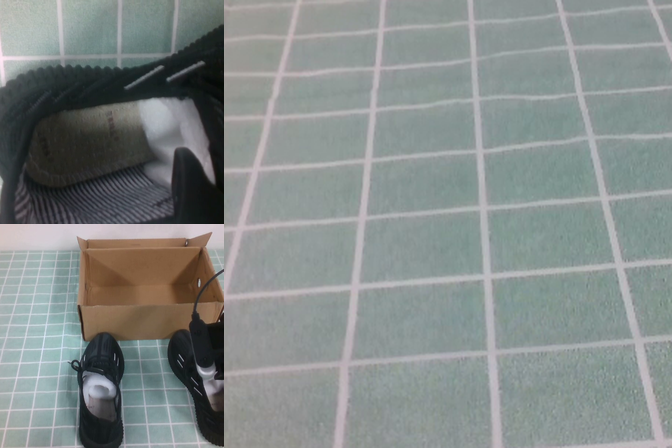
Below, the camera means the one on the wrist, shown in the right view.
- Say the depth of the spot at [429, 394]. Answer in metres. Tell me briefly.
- Looking through the camera, the spot at [429, 394] is about 0.294 metres away.
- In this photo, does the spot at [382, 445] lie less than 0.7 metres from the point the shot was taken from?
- Yep.
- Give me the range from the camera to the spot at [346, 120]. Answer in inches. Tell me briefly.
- Along the camera's viewing axis, the spot at [346, 120] is 17.0 inches out.
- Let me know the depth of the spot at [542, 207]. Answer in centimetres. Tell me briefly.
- From where the picture was taken, the spot at [542, 207] is about 36.3 centimetres away.
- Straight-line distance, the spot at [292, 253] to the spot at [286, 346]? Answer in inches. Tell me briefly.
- The distance from the spot at [292, 253] to the spot at [286, 346] is 2.0 inches.
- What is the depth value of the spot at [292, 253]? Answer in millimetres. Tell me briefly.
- The spot at [292, 253] sits 358 millimetres from the camera.
